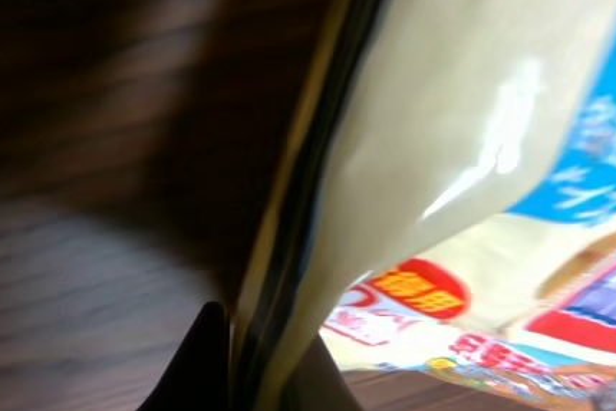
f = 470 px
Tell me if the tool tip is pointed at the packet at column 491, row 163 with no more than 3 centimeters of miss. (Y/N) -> N
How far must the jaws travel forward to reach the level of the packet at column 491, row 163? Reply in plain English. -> Something like 1.3 centimeters.
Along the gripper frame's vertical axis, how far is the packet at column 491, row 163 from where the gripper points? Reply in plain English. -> It's 3.1 centimeters up.
